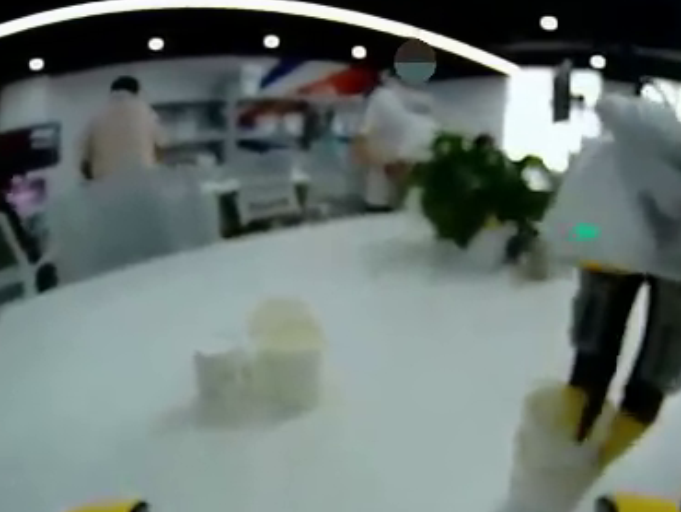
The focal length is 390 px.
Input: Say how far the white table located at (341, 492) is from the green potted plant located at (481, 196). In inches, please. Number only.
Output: 26.0
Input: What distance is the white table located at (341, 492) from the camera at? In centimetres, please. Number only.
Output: 28.8
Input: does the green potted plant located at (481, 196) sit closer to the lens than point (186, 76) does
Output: yes
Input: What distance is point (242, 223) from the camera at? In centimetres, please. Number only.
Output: 296.1
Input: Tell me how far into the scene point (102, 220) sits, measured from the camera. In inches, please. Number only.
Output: 38.0
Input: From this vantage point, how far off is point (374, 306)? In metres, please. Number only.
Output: 0.672
